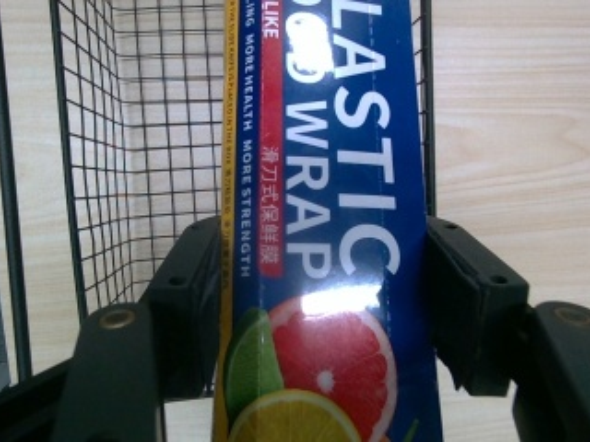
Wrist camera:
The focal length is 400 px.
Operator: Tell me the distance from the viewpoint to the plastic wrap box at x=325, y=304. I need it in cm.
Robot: The distance between the lens and the plastic wrap box at x=325, y=304 is 8.0 centimeters.
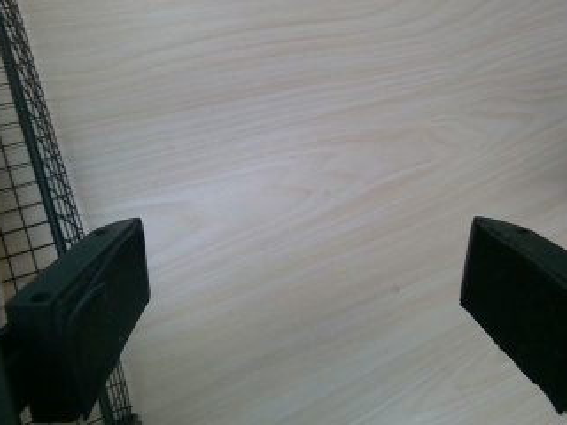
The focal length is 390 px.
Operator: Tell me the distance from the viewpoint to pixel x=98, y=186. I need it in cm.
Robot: The distance between the lens and pixel x=98, y=186 is 23.4 centimeters.
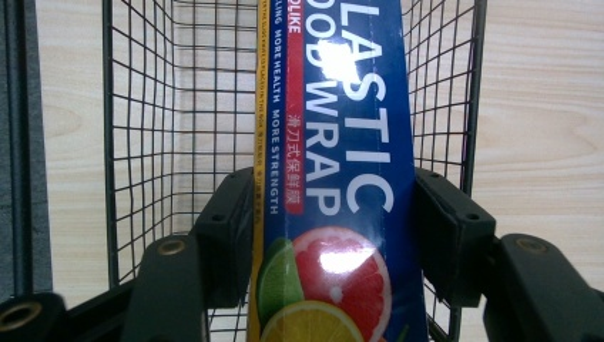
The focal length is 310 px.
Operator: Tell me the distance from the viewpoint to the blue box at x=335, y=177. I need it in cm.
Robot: The distance between the lens and the blue box at x=335, y=177 is 8.5 centimeters.
